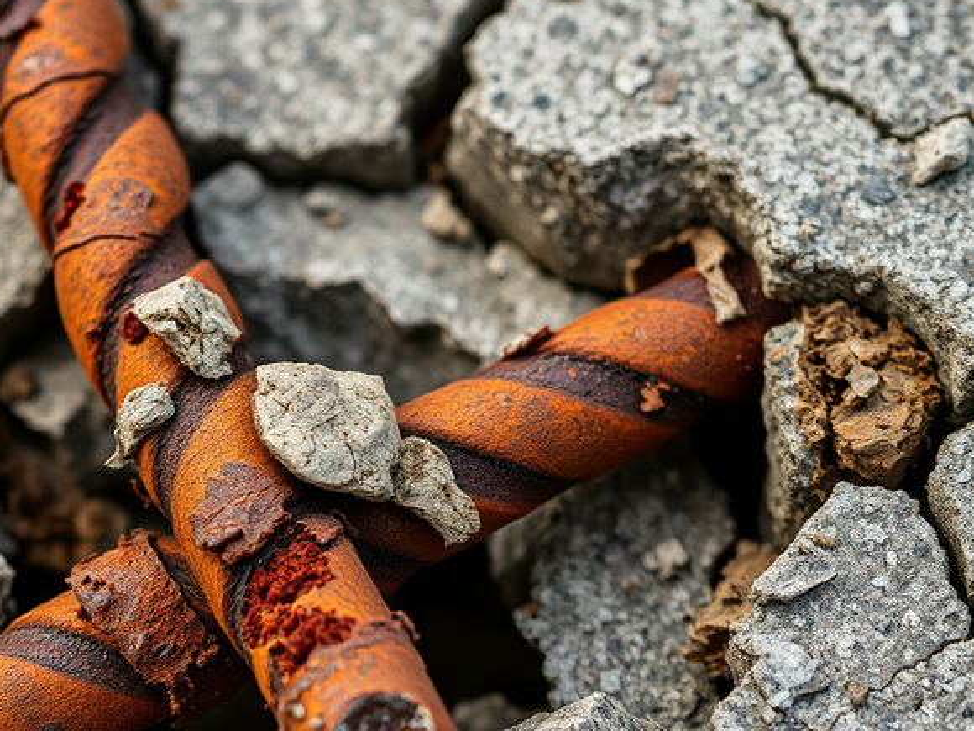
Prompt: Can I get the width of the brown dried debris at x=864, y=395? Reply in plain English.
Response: That'd be about 1.7 cm.

